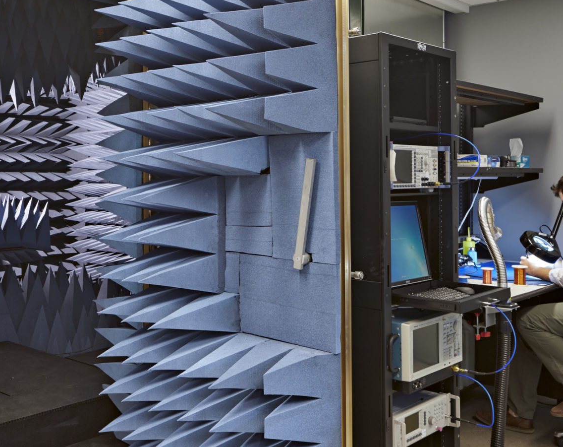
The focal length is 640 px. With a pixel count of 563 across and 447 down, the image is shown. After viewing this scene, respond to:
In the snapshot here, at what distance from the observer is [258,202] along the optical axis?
2.58 metres

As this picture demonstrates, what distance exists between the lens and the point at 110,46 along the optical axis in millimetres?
2775

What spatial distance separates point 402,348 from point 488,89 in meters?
2.19

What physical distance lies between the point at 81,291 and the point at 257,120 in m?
1.33

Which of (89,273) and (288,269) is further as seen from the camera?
(89,273)

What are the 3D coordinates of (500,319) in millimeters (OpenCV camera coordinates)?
(1006, 441, 2952)

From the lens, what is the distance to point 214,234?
108 inches

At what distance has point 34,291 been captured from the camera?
9.61 ft

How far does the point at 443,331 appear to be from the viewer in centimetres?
267

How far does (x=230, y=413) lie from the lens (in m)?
2.41

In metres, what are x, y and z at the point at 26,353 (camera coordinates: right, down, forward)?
(-1.18, 0.60, 2.91)

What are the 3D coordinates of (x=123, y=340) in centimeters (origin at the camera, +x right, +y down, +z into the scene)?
(-73, 54, 292)

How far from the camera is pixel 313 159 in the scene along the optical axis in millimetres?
2339

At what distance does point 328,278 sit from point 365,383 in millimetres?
481

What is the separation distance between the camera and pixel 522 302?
4.18 m

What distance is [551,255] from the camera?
169 inches

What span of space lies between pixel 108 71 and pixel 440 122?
5.19ft

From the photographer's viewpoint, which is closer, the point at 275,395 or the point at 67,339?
the point at 275,395

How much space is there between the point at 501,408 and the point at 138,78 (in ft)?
7.32

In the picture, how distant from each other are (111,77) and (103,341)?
126 centimetres
